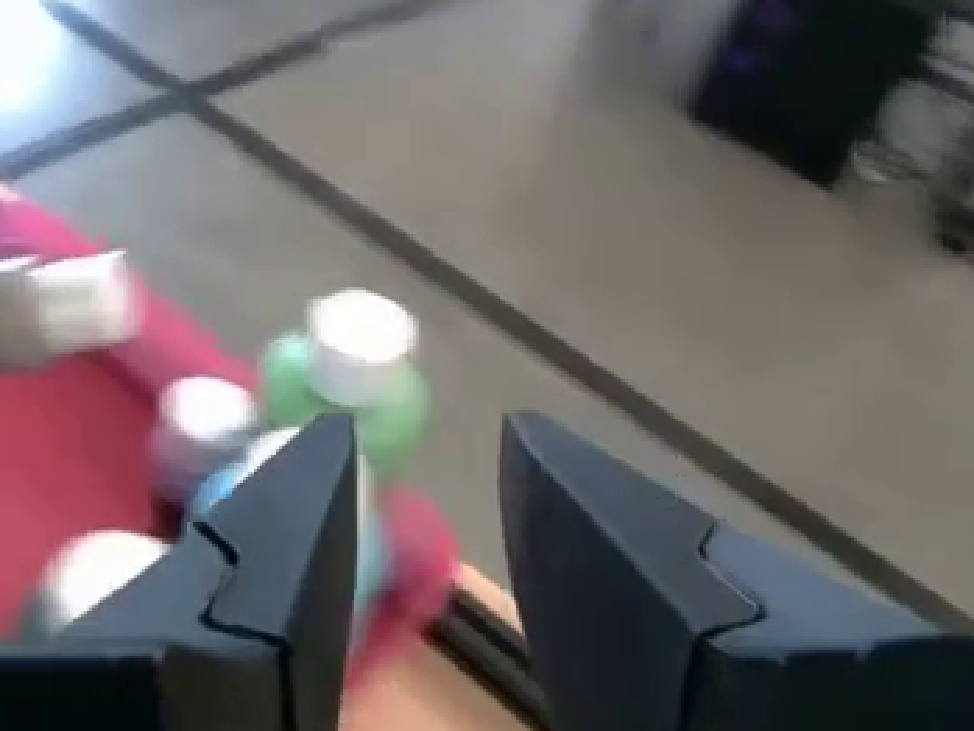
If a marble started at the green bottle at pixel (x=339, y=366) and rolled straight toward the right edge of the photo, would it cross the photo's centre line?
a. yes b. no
a
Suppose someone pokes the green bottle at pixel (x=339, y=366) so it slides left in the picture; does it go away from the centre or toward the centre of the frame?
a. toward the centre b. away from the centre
b
